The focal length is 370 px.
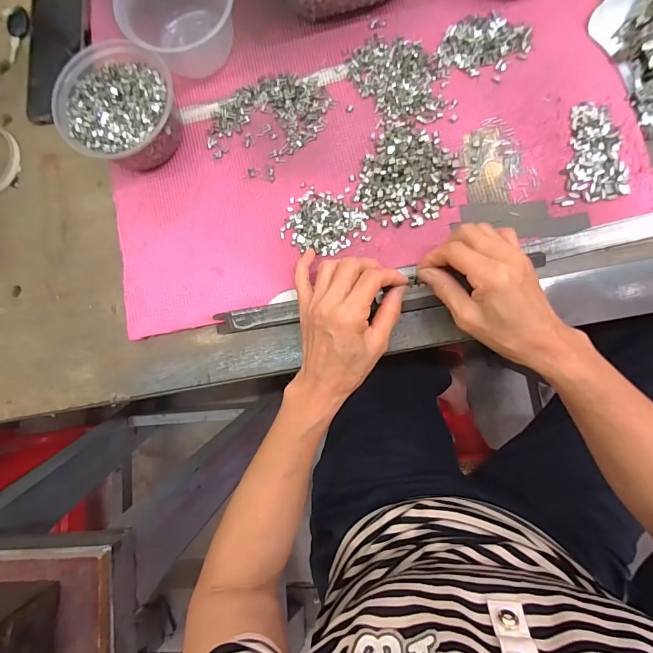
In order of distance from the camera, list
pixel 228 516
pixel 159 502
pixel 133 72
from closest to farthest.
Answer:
pixel 228 516
pixel 133 72
pixel 159 502

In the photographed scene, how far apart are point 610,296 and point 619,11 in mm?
274

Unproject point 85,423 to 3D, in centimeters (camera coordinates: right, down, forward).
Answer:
(-71.0, 28.6, 109.8)

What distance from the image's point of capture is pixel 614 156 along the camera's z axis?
1.136 feet

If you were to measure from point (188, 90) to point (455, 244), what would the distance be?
33.5 cm

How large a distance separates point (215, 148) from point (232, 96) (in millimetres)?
59

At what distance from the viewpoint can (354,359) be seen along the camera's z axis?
310mm

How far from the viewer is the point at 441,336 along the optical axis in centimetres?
36.7

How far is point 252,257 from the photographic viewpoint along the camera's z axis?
1.246ft

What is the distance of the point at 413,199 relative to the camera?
363mm

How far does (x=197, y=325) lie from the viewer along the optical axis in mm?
380

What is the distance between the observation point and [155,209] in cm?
39.6

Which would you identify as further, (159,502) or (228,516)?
(159,502)

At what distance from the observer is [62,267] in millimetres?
414

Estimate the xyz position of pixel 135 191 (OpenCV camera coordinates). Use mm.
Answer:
(-205, -146, 401)

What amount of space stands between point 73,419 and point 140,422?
30.2 centimetres

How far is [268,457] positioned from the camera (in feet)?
1.089

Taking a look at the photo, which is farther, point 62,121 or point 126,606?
point 126,606

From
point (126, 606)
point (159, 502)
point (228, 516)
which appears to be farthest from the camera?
point (159, 502)

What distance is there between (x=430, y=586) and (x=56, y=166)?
0.561m

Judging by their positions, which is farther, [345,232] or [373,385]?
[373,385]

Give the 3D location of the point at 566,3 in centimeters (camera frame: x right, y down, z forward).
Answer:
(23.8, -32.0, 37.0)

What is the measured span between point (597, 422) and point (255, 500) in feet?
0.932
